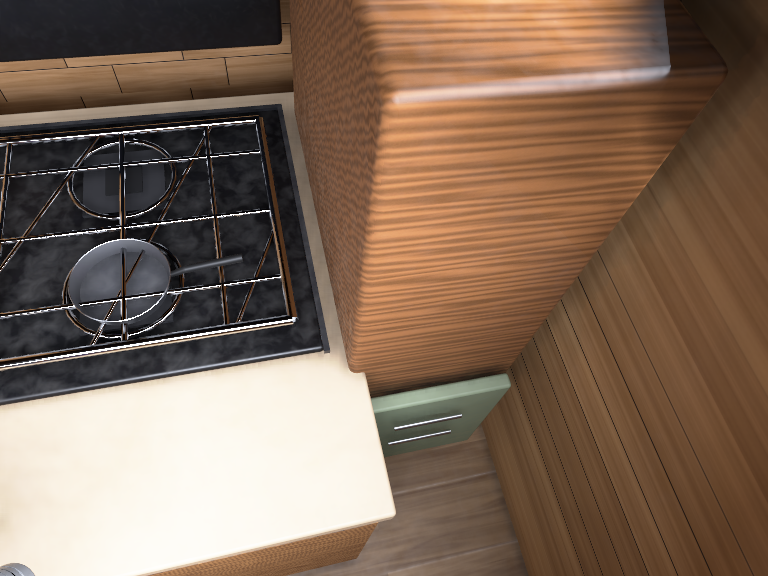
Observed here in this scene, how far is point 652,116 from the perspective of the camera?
837 mm

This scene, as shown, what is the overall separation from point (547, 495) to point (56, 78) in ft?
7.334

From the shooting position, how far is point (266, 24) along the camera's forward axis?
1859mm

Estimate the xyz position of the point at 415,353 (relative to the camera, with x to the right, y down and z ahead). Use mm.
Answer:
(78, 162, 1437)

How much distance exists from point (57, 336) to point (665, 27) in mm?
1416

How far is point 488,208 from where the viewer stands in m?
0.948

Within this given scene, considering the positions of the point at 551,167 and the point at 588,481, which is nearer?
the point at 551,167

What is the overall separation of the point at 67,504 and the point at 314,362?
2.025 feet

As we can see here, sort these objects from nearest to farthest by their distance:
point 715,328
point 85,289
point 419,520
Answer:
point 715,328 < point 85,289 < point 419,520

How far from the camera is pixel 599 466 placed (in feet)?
4.943

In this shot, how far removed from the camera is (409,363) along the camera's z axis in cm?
148.8

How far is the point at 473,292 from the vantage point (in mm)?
1210

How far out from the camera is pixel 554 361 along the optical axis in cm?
166.6

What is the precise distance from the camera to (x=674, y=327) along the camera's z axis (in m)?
1.147

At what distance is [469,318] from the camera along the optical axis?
1323 millimetres

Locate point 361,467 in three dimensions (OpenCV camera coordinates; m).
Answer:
(-0.052, 0.418, 1.349)

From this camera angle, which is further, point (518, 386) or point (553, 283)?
point (518, 386)

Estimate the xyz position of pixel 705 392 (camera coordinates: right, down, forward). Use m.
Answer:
(0.604, 0.196, 1.089)

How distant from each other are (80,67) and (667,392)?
214.8cm

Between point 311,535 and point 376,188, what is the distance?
2.702 ft

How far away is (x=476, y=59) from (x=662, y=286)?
0.672 metres

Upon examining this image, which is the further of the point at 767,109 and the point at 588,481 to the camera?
the point at 588,481

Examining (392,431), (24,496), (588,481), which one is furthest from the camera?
(392,431)
